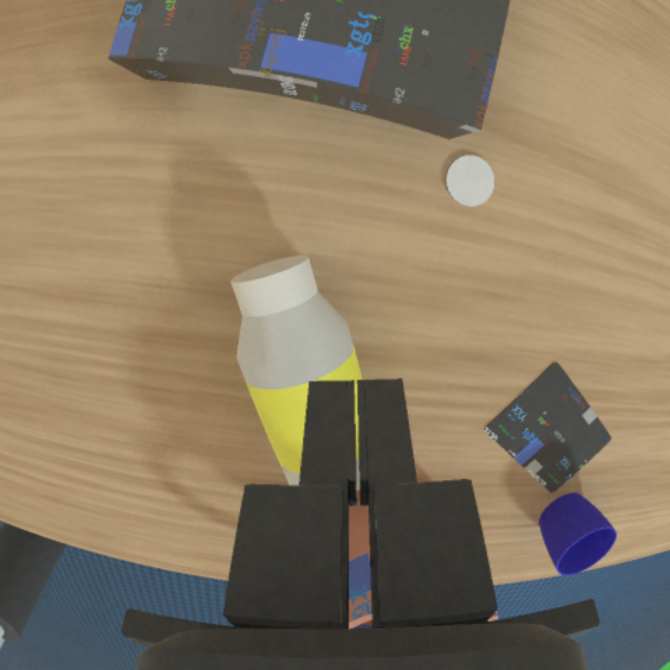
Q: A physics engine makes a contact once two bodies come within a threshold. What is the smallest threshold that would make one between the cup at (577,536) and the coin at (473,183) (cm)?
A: 19.6 cm
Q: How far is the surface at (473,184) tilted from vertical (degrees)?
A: 90°
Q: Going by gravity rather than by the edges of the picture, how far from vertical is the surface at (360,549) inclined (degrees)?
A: 2°
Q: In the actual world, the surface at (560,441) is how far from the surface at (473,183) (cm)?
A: 15.8 cm
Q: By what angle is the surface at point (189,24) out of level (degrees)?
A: 0°
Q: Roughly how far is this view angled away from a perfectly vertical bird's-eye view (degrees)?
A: 21°
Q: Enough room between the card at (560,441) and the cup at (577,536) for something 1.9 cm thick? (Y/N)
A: N
